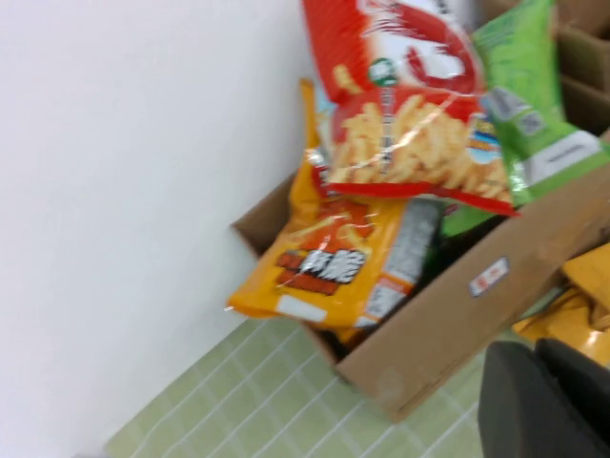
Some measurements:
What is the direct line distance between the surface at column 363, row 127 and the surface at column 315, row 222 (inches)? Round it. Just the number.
4
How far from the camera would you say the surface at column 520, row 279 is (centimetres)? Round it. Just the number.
51
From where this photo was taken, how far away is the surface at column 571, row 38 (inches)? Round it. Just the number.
19
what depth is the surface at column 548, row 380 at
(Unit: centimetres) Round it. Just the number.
9
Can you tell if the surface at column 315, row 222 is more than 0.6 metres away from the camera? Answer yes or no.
No.
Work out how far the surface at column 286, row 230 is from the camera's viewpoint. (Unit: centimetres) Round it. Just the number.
50
